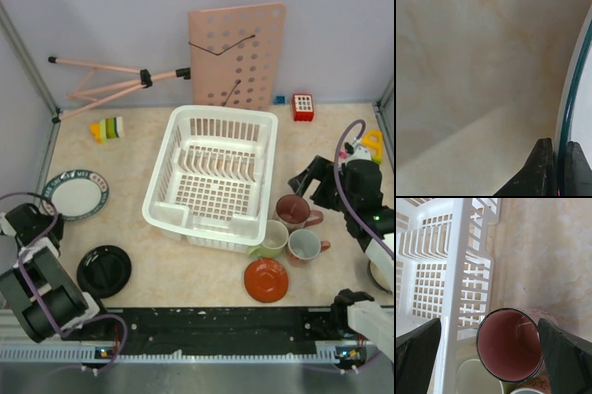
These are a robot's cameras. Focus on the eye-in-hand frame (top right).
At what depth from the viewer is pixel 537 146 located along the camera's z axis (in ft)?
0.44

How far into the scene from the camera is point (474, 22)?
0.491ft

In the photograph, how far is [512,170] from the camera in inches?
7.10

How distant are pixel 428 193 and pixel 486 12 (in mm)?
83

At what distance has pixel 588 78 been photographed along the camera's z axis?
0.534 ft

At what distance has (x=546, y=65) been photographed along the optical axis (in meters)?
0.17

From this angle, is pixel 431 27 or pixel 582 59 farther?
pixel 431 27

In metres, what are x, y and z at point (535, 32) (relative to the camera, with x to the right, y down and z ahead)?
(0.020, -0.032, 0.166)

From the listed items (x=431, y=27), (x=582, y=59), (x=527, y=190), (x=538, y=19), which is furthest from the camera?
(x=538, y=19)

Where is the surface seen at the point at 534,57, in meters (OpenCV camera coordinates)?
(0.020, -0.020, 0.170)

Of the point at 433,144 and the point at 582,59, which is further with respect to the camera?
the point at 433,144

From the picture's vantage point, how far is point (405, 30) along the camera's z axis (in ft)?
0.45

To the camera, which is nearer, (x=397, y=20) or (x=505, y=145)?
(x=397, y=20)

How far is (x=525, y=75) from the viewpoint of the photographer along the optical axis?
170 mm

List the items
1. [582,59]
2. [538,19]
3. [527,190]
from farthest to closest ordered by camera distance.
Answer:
[538,19], [582,59], [527,190]

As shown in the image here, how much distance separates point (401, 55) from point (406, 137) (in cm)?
3.3

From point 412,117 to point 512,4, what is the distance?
6.5cm

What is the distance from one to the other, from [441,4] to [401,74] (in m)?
0.03

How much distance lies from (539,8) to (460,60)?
4.7cm

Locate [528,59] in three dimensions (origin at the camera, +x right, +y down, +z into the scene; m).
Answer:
(0.017, -0.019, 0.169)

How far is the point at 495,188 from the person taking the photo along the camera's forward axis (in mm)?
177

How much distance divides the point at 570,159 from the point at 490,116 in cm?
5.9

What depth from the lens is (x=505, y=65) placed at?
16.3 cm
